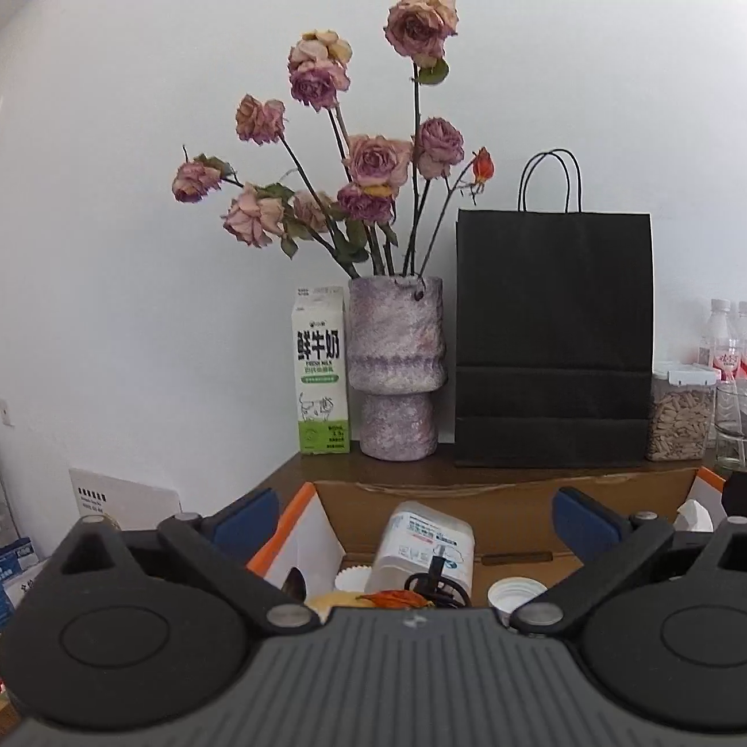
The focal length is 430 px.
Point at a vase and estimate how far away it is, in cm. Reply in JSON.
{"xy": [396, 368], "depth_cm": 54.0}
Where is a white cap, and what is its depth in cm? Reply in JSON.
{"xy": [514, 592], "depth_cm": 26.0}
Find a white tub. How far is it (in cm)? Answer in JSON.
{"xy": [427, 543], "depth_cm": 27.2}
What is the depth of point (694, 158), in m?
0.53
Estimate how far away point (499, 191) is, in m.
0.59
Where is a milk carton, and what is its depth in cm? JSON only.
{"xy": [321, 374], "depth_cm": 58.6}
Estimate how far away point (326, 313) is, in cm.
57.6
